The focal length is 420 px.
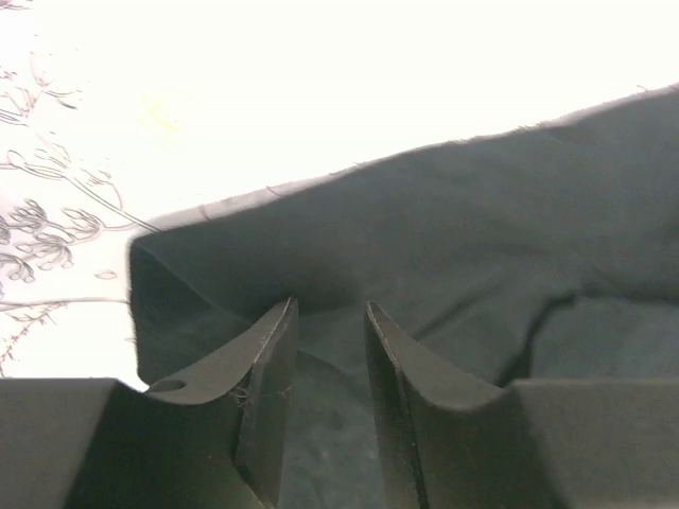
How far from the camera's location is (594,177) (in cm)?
19.6

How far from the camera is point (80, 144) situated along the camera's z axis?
0.133m

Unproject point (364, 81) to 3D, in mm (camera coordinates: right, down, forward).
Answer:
(12, -65, 151)

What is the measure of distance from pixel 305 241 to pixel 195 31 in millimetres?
79

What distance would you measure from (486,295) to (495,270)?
0.046 feet

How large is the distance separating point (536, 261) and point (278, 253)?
0.431 feet

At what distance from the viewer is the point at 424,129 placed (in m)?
0.167

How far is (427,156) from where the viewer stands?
17.1 cm

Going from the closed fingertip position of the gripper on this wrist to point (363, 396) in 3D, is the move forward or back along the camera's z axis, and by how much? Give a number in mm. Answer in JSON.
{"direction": "forward", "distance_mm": 58}

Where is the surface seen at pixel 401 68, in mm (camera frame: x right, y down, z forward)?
(26, -70, 153)

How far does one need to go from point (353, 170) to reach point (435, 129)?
3.8 cm

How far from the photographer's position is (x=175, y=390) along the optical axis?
0.229 feet

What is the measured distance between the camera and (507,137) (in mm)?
179

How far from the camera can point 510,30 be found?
0.160 meters

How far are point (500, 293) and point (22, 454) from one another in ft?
0.684

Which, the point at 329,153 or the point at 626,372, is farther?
the point at 626,372

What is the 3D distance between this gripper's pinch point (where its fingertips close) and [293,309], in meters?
0.012

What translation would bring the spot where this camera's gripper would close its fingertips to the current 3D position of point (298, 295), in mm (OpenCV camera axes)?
(-12, -3, 20)

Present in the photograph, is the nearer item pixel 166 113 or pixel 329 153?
pixel 166 113

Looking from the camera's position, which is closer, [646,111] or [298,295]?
[298,295]

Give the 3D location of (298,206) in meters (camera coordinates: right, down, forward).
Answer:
(-0.012, -0.020, 0.160)

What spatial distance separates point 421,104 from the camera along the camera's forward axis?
0.531 ft

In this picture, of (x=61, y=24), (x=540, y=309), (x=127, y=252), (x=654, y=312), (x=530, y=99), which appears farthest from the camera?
(x=654, y=312)

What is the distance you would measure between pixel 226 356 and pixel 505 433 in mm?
67

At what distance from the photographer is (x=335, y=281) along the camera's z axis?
17.0 centimetres

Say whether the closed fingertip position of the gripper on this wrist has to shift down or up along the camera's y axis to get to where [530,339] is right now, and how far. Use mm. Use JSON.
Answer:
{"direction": "down", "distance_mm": 28}

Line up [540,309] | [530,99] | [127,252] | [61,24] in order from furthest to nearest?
[540,309]
[530,99]
[127,252]
[61,24]
